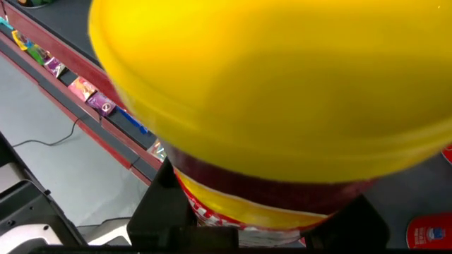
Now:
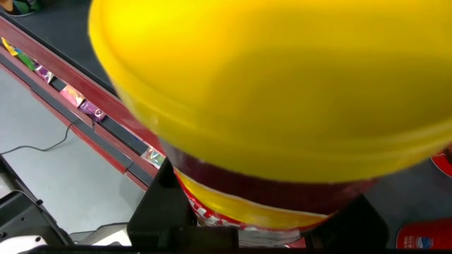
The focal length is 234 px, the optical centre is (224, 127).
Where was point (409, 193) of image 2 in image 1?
[419, 186]
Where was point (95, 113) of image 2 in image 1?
[102, 108]
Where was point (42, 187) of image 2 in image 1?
[51, 179]
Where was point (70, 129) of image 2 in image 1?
[76, 124]
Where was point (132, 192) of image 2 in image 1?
[136, 187]
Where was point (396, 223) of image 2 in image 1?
[406, 215]
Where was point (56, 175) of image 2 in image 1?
[63, 169]
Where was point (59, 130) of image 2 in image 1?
[66, 125]
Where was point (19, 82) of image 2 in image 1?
[27, 78]
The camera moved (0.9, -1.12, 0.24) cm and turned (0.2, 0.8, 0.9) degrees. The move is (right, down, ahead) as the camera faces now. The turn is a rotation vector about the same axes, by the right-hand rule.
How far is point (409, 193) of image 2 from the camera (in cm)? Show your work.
Match in image 1: (419, 186)
Lens distortion: small
Corrected for the turn = (419, 186) rotated by (-0.2, -0.8, -0.9) degrees = (415, 183)
Parallax in y = 183 - 193 = -10 px
Pixels from centre = 183 - 127 = 56 px
Depth = (focal length * move down - pixels from centre * move ahead) / parallax = (234 * (-1.12) - 56 * 0.24) / (-10) = (-262.08 - 13.44) / (-10) = -275.52 / (-10) = 27.6 cm
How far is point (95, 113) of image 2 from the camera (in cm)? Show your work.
Match in image 1: (102, 108)
Lens distortion: small
Corrected for the turn = (102, 108) rotated by (-0.2, -0.8, -0.9) degrees = (98, 111)
Parallax in x = 98 - 95 = 3 px, too small to triangulate
Depth ≈ 81.5 cm
